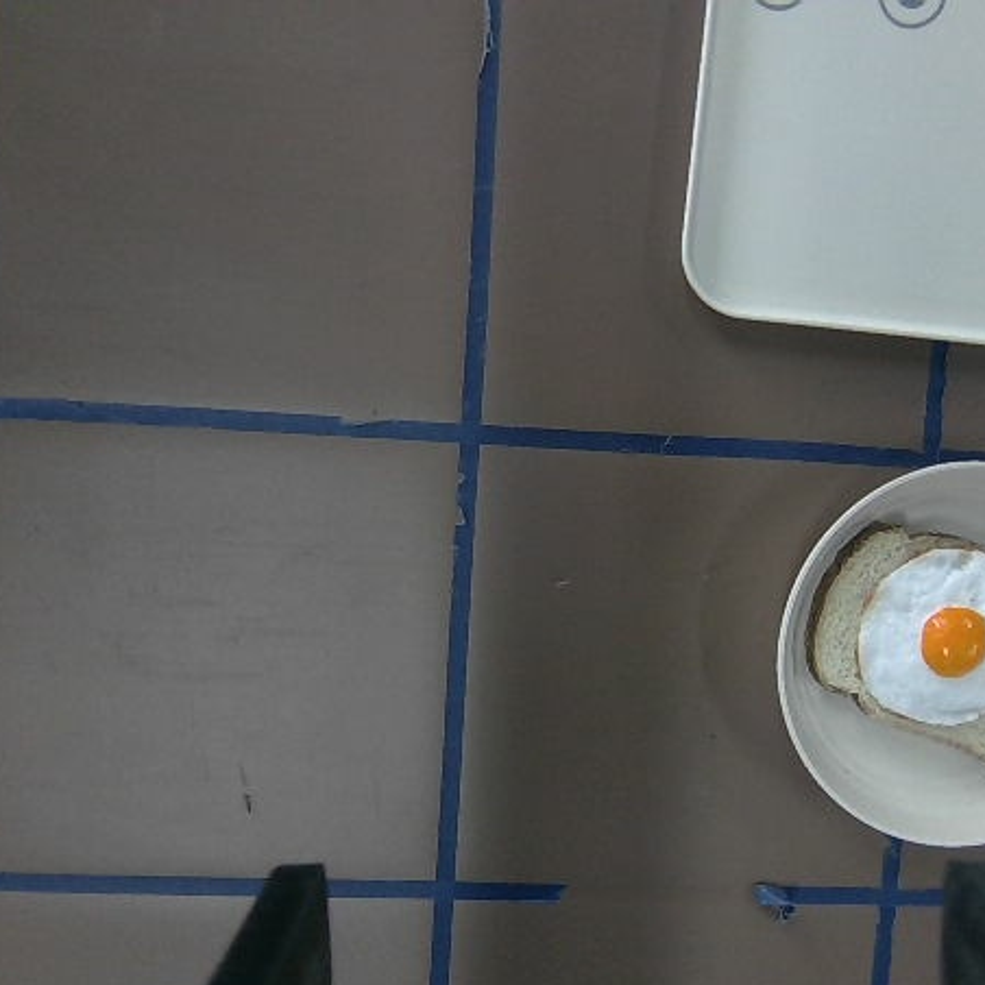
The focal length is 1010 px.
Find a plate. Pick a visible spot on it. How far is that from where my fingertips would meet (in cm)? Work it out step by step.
Where the fingertips would meet: at (626, 888), depth: about 16.0 cm
Plate: at (914, 785), depth: about 53.7 cm
Ahead = object depth - fingertip depth = 53.7 - 16.0 = 37.7 cm
Right of the fingertips: about 18.1 cm
Down from the fingertips: about 8.2 cm
Total distance = sqrt(ahead^2 + right^2 + down^2) = sqrt(37.7^2 + 18.1^2 + 8.2^2) = 42.6 cm
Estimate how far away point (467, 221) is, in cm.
50.0
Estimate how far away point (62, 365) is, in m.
0.491
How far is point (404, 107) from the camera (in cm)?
49.2
